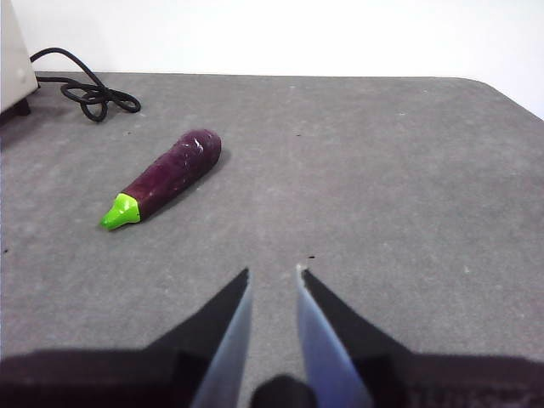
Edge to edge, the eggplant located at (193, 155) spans 36 millimeters.
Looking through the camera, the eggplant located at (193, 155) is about 387 millimeters away.
